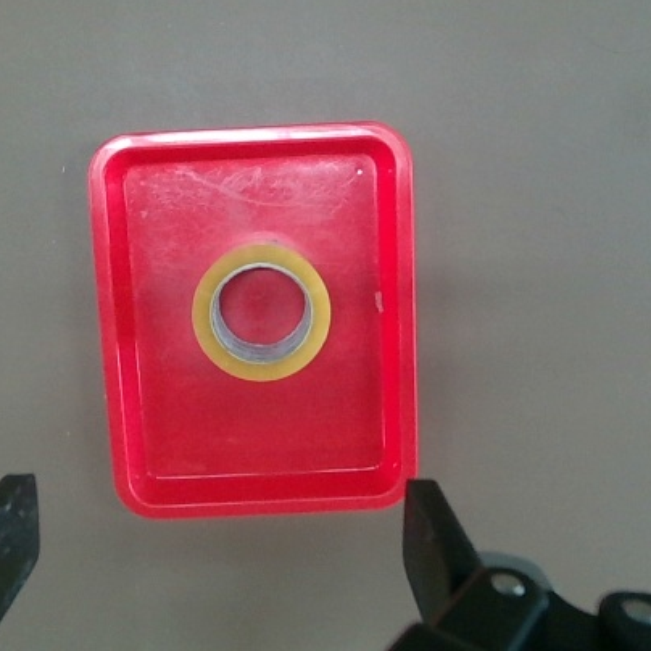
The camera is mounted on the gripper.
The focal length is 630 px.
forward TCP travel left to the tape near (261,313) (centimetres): 38.8
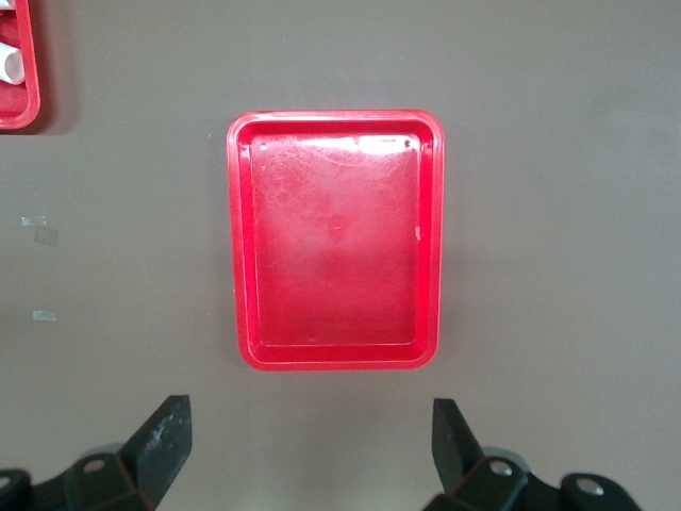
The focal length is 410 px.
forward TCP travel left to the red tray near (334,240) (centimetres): 39.1
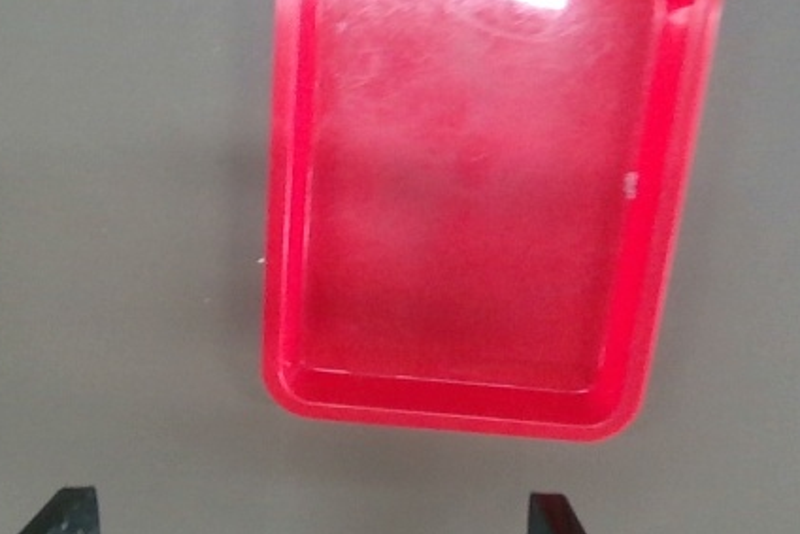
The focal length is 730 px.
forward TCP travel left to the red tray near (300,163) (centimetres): 33.6
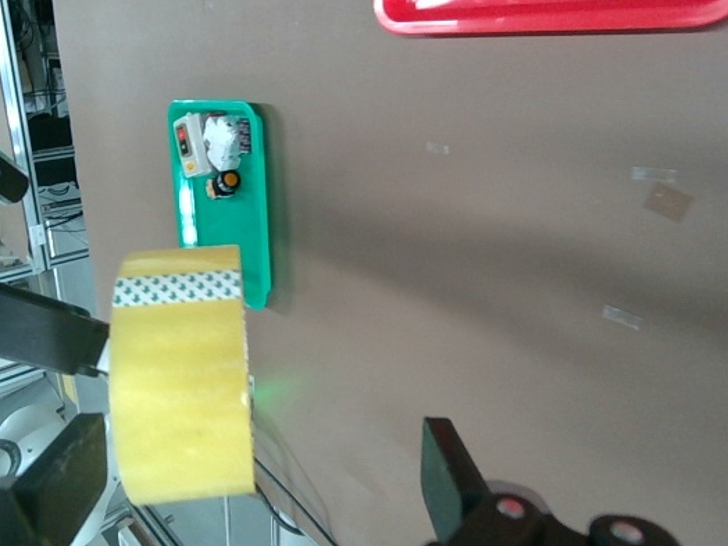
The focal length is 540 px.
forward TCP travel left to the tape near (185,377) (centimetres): 3.9
